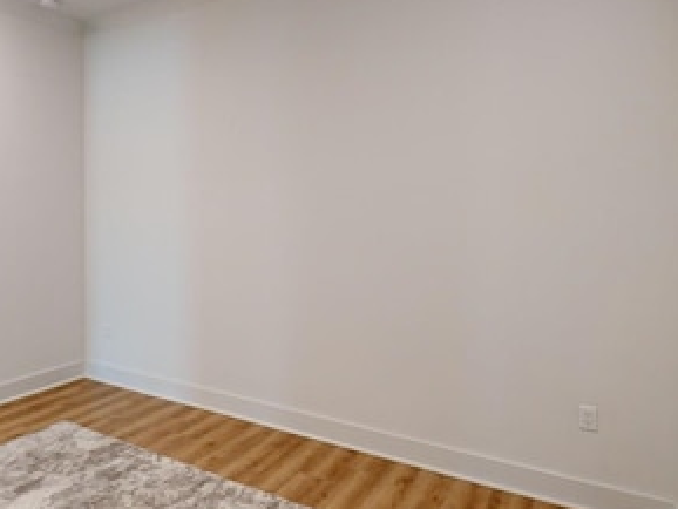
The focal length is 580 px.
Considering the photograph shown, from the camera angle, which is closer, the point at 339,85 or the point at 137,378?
the point at 339,85

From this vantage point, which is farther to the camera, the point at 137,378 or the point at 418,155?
the point at 137,378

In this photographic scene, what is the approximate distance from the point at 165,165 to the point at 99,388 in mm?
1732

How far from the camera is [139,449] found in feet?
10.2

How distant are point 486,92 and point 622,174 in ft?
2.23

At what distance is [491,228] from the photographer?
3.05 m

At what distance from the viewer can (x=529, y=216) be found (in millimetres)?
2979

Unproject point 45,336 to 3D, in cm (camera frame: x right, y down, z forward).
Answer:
(-218, 62, 395)

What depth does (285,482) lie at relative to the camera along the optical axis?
117 inches

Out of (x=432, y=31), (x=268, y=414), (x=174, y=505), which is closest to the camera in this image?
(x=174, y=505)

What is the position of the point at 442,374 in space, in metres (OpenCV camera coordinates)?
(0.47, 0.60, 3.21)

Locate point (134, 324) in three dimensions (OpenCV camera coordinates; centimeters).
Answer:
(-153, 52, 409)

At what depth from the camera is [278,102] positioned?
11.4 feet

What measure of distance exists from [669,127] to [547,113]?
45 cm

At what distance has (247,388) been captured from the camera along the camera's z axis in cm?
373

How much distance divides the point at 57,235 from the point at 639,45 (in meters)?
3.63

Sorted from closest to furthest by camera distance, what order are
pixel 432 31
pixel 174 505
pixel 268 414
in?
pixel 174 505
pixel 432 31
pixel 268 414

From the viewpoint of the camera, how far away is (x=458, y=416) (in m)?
3.20

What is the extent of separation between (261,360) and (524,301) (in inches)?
61.1

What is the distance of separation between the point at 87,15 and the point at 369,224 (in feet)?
8.66

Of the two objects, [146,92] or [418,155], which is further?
[146,92]

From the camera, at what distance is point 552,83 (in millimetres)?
2886

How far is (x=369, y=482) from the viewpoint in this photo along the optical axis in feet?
10.0
